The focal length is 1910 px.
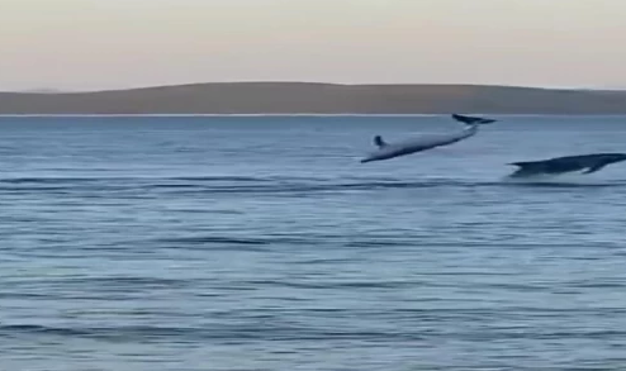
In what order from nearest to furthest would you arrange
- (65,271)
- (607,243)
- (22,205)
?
(65,271) < (607,243) < (22,205)

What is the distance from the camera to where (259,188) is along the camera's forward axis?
239ft

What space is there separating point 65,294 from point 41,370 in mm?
8892

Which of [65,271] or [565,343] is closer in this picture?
[565,343]

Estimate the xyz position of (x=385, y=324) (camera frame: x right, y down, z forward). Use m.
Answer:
(1.00, 1.91, 26.26)

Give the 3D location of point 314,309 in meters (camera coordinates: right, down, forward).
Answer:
(0.03, 1.83, 28.22)

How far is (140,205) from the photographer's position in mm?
59631

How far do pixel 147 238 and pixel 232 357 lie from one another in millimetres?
21677

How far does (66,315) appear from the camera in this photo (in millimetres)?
27162

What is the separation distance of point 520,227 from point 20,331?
24.9m

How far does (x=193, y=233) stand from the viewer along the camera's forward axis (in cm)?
4594

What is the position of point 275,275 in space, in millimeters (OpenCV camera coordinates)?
(-666, 1604, 34050)

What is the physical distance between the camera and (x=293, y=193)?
228ft

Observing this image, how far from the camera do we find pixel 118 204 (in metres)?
60.7

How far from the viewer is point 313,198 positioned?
6633 cm

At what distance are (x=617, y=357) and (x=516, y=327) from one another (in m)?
3.01

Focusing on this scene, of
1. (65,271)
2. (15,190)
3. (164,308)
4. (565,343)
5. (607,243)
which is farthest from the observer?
(15,190)

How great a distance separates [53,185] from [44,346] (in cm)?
5279

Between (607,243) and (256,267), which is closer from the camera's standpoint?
(256,267)

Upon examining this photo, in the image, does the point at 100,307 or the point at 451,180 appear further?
the point at 451,180

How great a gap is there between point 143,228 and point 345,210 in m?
11.1

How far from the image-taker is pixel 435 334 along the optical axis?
2495cm

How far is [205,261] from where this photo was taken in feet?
123
